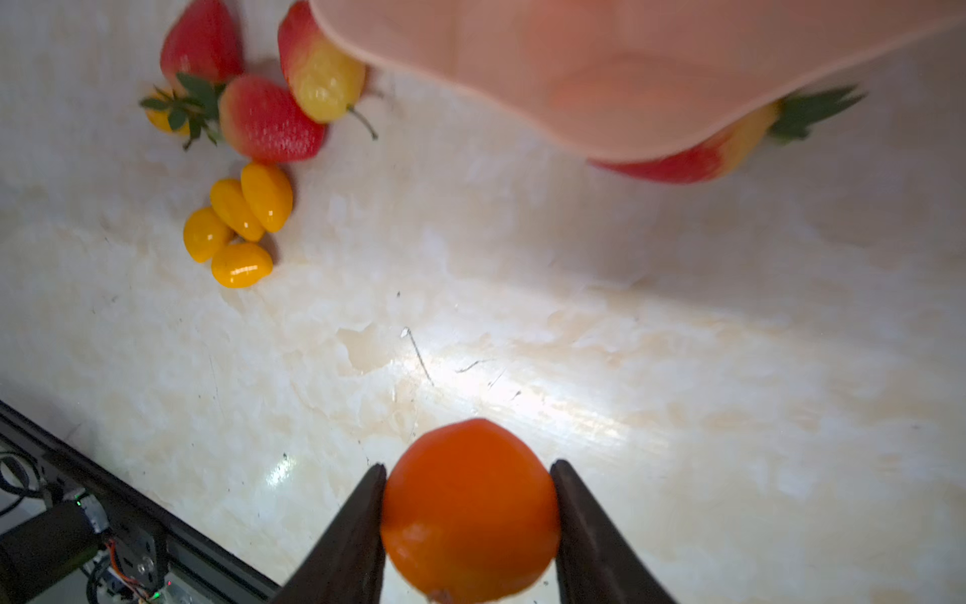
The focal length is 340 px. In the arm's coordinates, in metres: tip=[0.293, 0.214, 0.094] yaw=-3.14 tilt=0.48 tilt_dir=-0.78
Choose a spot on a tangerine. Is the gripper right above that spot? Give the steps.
Tangerine: at (471, 512)
Where the gripper would land: (473, 485)
Gap right in the image ≈ 0.007 m
Gap up in the image ≈ 0.009 m, ignoring height (the point only appears below the landing spot because of the viewpoint)
Image right, in the arm's axes = (cos(yaw), sin(yaw)) = (cos(-3.14), sin(-3.14)) = (-1.000, -0.002)
Image up, in the arm's axes = (-sin(yaw), cos(yaw)) = (0.002, -1.000)
Move = gap right × image right + gap up × image up = 0.007 × (-1.000, -0.002) + 0.009 × (0.002, -1.000) = (-0.007, -0.009) m
New position = tip + move = (0.293, 0.214) + (-0.007, -0.009) = (0.286, 0.205) m
Distance to move = √((-0.007)² + (-0.009)²) = 0.011 m
Lined up (within 0.02 m)? 0.011 < 0.02, so yes
